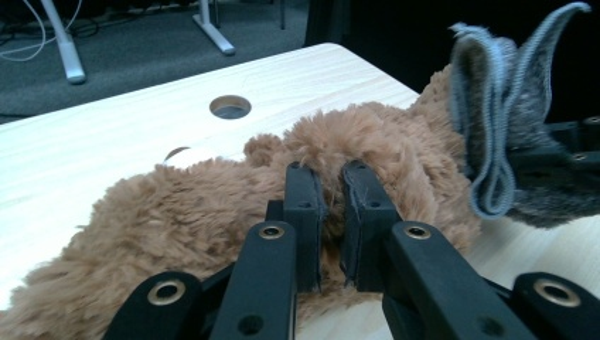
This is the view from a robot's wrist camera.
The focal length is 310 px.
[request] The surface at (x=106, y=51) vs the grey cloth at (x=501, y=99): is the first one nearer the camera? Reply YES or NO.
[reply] NO
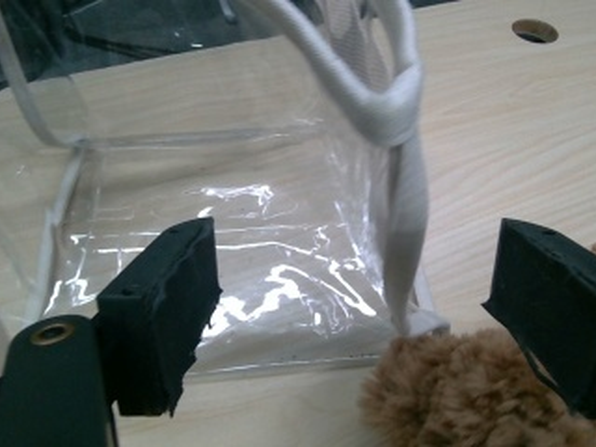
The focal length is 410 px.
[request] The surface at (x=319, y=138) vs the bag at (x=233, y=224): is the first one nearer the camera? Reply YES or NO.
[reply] NO
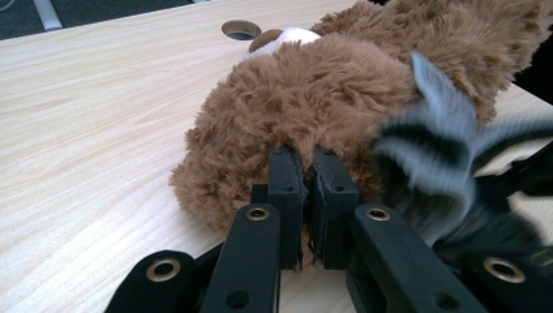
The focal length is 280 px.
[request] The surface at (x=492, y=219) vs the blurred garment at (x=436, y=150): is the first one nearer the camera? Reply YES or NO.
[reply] NO
